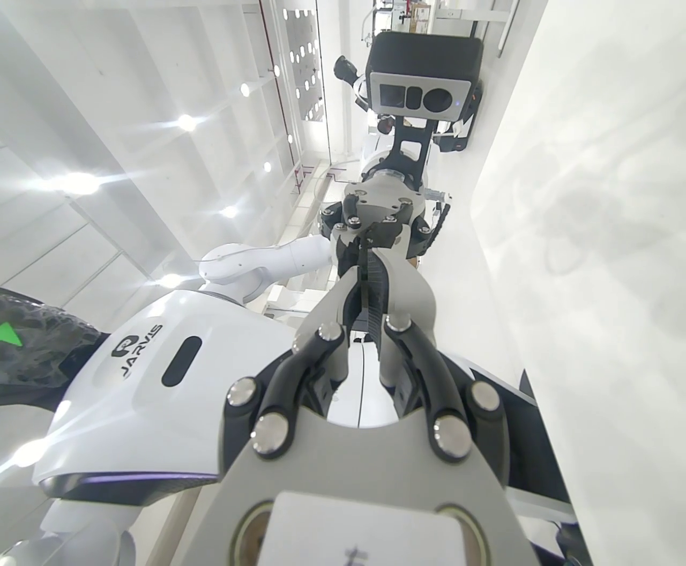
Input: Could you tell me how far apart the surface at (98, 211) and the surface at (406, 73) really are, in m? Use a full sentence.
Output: Measured in 3D, the distance from the surface at (98, 211) to the surface at (406, 73) is 5.09 metres.
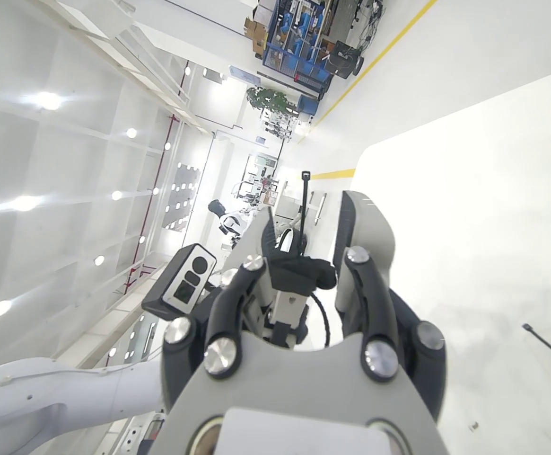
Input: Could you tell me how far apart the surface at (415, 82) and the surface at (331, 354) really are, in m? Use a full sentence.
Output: Measured in 3D, the distance from the surface at (415, 82) to the surface at (331, 354) is 2.14 metres.
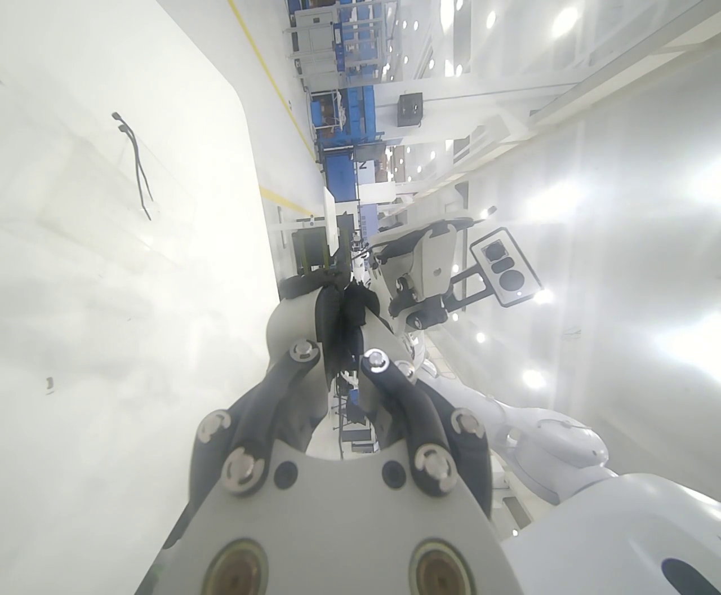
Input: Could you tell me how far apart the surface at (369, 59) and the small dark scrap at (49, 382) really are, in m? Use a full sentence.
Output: Measured in 3D, the distance from the surface at (369, 59) to the small dark scrap at (49, 382) is 5.88 metres.
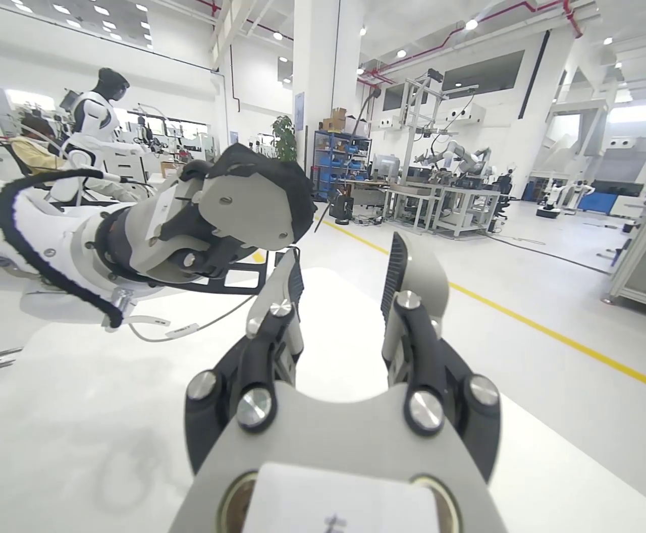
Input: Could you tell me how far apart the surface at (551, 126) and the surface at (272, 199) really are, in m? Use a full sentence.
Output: Measured in 3D, the distance from the surface at (551, 126) to the surface at (272, 199) is 7.59 metres.
